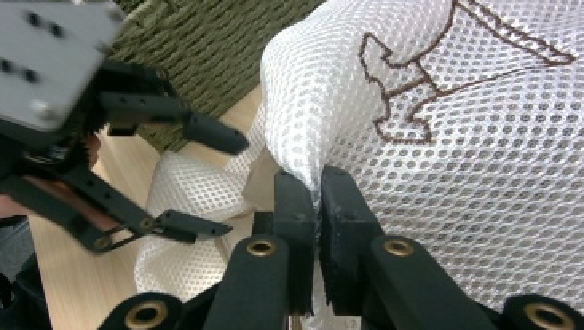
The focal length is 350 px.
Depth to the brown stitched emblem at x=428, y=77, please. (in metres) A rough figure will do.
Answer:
Roughly 0.17 m
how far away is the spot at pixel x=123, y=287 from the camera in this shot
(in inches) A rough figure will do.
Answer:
Roughly 10 in
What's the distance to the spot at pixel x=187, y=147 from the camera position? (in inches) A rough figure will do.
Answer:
Roughly 13 in
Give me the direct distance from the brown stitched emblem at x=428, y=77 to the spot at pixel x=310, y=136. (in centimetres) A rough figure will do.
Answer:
Roughly 9 cm
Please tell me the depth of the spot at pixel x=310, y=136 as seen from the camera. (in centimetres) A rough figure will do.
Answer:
Roughly 11 cm
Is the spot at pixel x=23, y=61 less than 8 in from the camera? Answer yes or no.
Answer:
Yes
